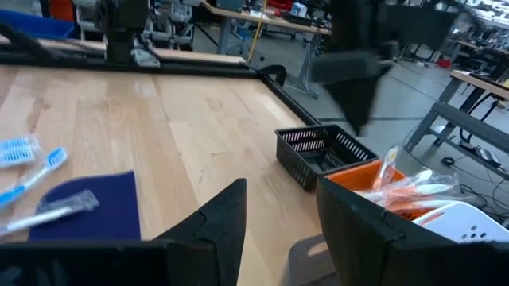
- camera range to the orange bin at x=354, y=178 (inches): 15
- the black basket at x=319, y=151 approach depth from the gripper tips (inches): 15
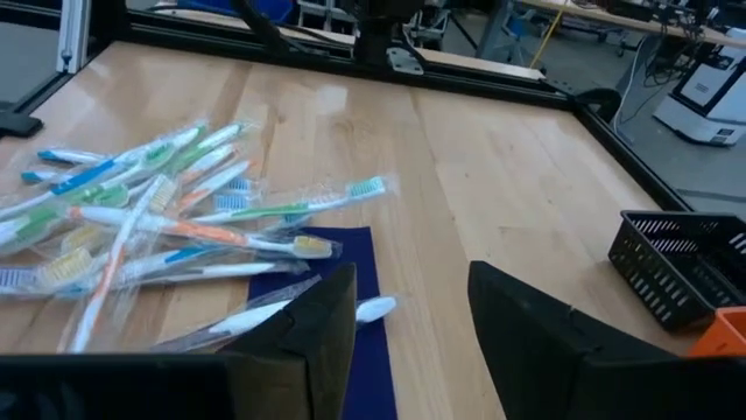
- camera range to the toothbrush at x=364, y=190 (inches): 13
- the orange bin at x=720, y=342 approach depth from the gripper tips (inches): 5
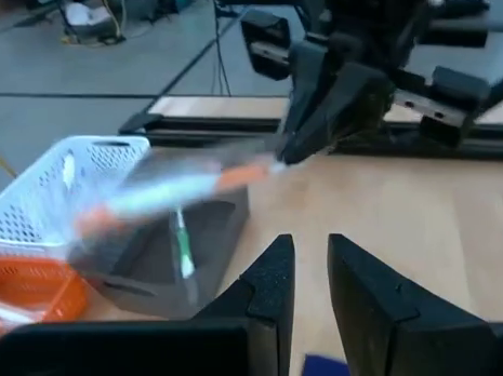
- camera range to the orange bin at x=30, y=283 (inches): 16
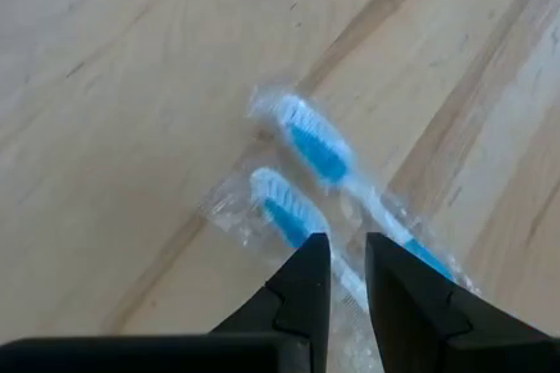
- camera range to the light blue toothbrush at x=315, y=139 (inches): 5
